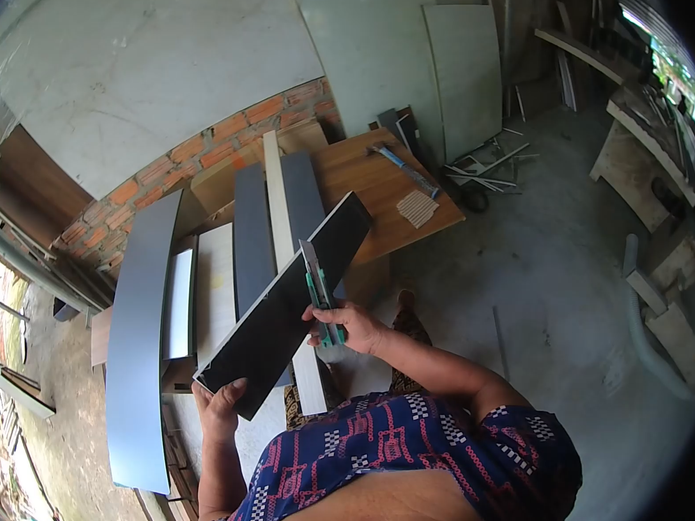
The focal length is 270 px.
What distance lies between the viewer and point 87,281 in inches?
39.21

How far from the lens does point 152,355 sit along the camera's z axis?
0.472 m

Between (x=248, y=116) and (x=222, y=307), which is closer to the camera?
(x=222, y=307)

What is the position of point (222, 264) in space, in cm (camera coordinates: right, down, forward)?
(-33.8, 1.5, 68.2)

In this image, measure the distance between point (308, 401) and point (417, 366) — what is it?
0.826 ft

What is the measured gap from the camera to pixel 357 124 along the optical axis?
107.3cm

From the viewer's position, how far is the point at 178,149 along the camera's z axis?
920mm

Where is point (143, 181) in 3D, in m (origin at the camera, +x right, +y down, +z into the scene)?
(-0.897, -0.342, 0.915)

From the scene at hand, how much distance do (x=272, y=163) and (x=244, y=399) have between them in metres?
0.752

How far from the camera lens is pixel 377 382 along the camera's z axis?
3.427 feet

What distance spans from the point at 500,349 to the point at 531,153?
5.368ft

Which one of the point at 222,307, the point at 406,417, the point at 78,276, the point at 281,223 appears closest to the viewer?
the point at 406,417

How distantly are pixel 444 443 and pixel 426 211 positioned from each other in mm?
580

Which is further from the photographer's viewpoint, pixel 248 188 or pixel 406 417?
pixel 248 188

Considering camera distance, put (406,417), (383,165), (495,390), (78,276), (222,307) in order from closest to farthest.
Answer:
(406,417) → (495,390) → (222,307) → (383,165) → (78,276)

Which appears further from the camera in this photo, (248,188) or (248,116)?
(248,116)

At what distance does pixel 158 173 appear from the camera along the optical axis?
3.060 ft

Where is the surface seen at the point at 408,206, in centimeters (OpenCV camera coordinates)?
(16.2, -14.1, 69.8)

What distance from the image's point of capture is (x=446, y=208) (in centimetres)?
68.8

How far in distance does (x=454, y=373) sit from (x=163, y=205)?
0.920 metres

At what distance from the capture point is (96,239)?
0.936 meters

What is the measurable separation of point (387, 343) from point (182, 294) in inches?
20.15

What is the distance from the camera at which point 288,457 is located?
240 millimetres
